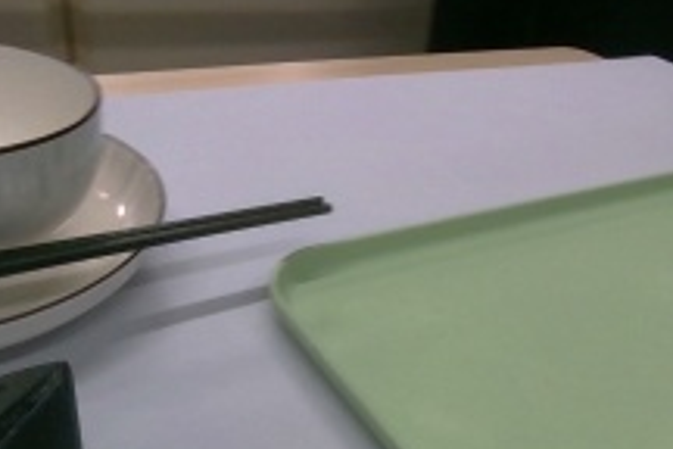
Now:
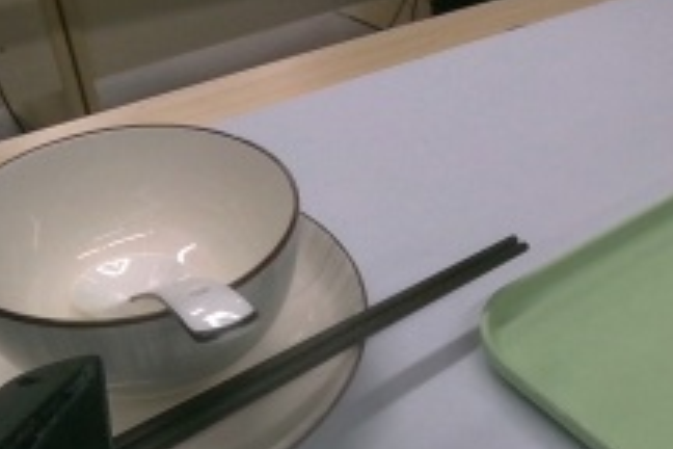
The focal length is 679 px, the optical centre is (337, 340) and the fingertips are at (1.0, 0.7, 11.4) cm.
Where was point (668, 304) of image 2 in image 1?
[468, 293]
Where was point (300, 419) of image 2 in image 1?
[52, 298]
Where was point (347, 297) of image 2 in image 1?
[144, 218]
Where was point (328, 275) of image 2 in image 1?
[132, 193]
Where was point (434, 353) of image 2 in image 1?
[229, 295]
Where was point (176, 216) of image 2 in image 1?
out of view
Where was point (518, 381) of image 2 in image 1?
[294, 328]
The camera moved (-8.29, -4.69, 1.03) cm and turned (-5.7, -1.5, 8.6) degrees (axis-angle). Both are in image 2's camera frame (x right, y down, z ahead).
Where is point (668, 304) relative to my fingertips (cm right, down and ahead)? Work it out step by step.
Same point in image 1: (468, 293)
Lens distortion: small
Corrected for the turn = (468, 293) rotated by (5.7, 1.5, -8.6) degrees = (475, 203)
Parallax in x = 475 - 668 = -193 px
Pixels from centre = 475 - 337 = 138 px
Depth = (focal length * move right - pixels from centre * move ahead) / parallax = (679 * (-8.29) - 138 * 1.03) / (-193) = (-5628.91 - 142.14) / (-193) = -5771.05 / (-193) = 29.9 cm
Right of the camera = (x - centre x) * depth / focal length = (668 - 337) * 29.9 / 679 = 14.6 cm
Down from the camera = (y - centre y) * depth / focal length = (304 - 340) * 29.9 / 679 = -1.6 cm
Offset = (right, down, depth) - fingertips = (14.6, -1.6, 29.9) - (1.0, 0.7, 11.4) = (13.6, -2.3, 18.5) cm
Would the fingertips close on that exact spot? no
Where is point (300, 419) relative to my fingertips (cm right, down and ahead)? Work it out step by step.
Same point in image 1: (52, 298)
Lens distortion: small
Corrected for the turn = (52, 298) rotated by (5.7, 1.5, -8.6) degrees = (62, 273)
Parallax in x = 62 - 300 = -238 px
Pixels from centre = 62 - 337 = -275 px
Depth = (focal length * move right - pixels from centre * move ahead) / parallax = (679 * (-8.29) - (-275) * 1.03) / (-238) = (-5628.91 - (-283.25)) / (-238) = -5345.66 / (-238) = 22.5 cm
Right of the camera = (x - centre x) * depth / focal length = (300 - 337) * 22.5 / 679 = -1.2 cm
Down from the camera = (y - centre y) * depth / focal length = (419 - 340) * 22.5 / 679 = 2.6 cm
Offset = (right, down, depth) - fingertips = (-1.2, 2.6, 22.5) - (1.0, 0.7, 11.4) = (-2.2, 1.9, 11.1) cm
Would the fingertips close on that exact spot? no
